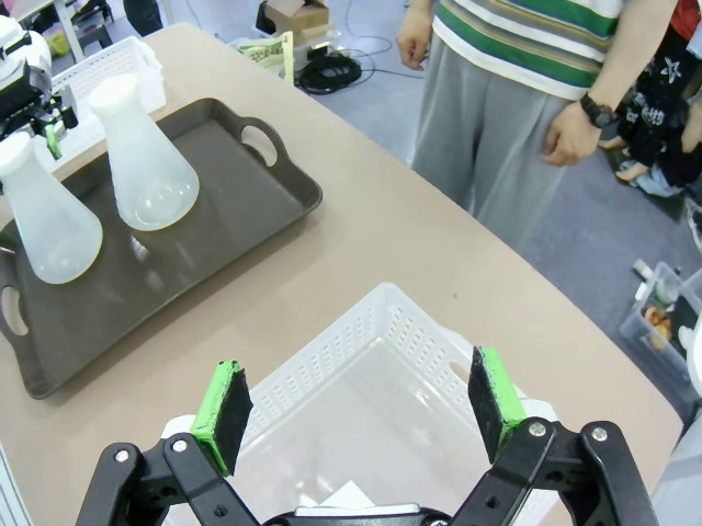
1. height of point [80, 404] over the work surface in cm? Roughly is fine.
0 centimeters
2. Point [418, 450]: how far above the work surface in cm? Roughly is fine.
0 centimeters
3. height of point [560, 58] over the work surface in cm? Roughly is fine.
11 centimeters
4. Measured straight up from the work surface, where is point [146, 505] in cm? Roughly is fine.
24 centimeters
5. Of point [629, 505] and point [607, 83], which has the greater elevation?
Point [629, 505]
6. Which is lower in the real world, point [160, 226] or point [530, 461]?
Point [160, 226]
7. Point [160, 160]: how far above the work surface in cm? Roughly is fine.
9 centimeters
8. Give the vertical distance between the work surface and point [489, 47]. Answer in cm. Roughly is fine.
8 centimeters
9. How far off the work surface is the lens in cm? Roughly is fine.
35 centimeters
